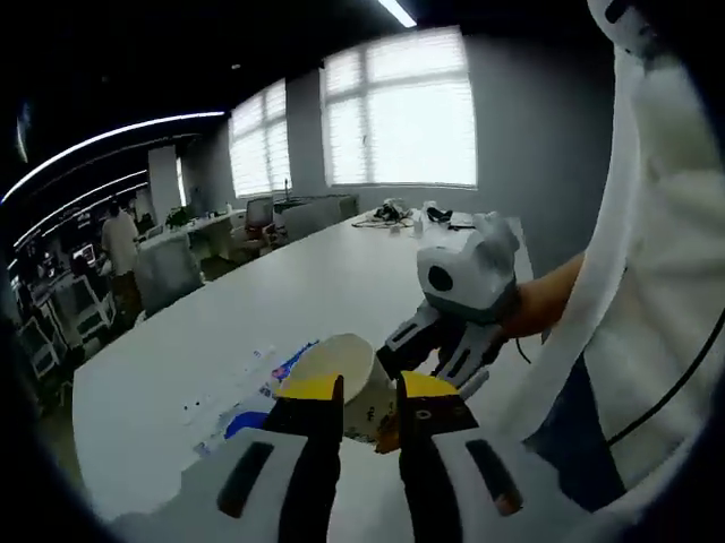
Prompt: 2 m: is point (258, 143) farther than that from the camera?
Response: yes

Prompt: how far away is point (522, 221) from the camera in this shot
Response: around 1.84 m

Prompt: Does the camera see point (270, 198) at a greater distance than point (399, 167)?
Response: yes

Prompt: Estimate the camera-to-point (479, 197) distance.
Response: around 1.98 m

